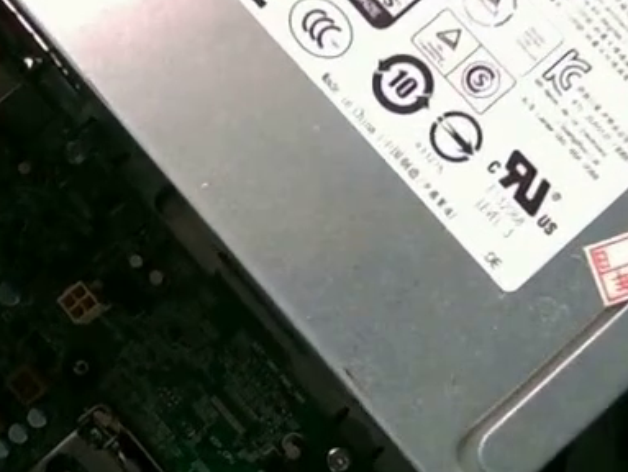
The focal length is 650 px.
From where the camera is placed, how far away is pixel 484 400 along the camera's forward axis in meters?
0.069

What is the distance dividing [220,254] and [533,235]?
0.154 metres

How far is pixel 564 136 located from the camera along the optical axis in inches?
2.91

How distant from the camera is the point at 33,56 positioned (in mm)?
209

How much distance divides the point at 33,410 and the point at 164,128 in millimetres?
155

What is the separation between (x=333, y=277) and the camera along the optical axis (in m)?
0.070

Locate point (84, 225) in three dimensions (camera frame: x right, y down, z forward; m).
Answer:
(-0.075, -0.003, 0.211)

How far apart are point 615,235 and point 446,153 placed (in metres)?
0.021

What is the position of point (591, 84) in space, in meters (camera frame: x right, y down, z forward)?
(0.031, -0.017, 0.075)

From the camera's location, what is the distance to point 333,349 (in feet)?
0.227

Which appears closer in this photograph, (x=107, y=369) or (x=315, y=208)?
(x=315, y=208)

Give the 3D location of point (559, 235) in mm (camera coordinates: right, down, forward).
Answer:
(27, 0, 72)

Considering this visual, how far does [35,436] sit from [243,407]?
0.066 meters

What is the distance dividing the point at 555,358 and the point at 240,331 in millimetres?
149

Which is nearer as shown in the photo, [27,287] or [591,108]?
[591,108]

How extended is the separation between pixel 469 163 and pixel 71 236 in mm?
167

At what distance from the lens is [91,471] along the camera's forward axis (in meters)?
0.195

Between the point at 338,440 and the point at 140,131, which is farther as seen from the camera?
the point at 338,440

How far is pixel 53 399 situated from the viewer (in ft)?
0.656

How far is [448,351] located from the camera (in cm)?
7.0

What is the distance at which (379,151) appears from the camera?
0.073 meters
